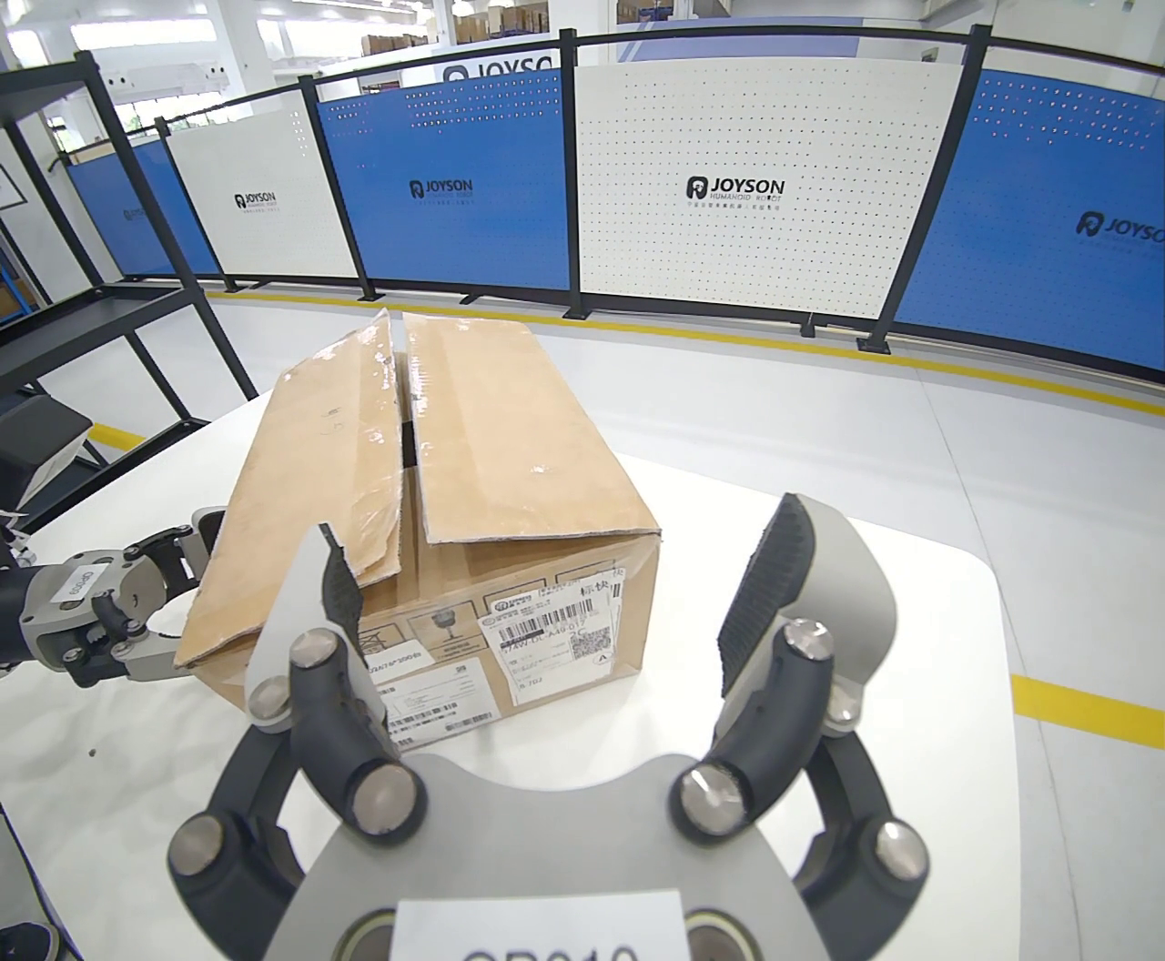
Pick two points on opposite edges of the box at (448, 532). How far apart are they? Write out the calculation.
True span ≈ 27.3 cm
Edges: (239, 479), (654, 584)
Span in the image = √((654 − 239)² + (584 − 479)²) = 428 px
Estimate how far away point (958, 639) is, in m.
0.33
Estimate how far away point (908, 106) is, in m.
1.50
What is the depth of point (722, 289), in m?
2.17
